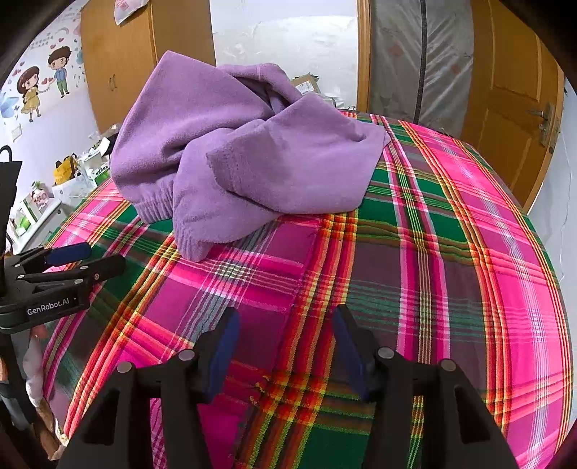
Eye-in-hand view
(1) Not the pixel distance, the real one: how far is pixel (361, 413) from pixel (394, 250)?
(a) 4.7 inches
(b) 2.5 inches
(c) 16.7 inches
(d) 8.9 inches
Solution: a
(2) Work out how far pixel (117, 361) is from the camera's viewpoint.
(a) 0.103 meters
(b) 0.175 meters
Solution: a
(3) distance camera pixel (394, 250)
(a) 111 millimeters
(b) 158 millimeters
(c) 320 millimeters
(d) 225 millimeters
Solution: b
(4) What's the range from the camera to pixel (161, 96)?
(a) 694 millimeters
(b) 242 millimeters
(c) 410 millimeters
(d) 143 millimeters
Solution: d
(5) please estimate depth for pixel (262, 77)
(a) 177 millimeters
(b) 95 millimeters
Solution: a
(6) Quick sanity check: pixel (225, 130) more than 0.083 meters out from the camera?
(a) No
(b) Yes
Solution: b
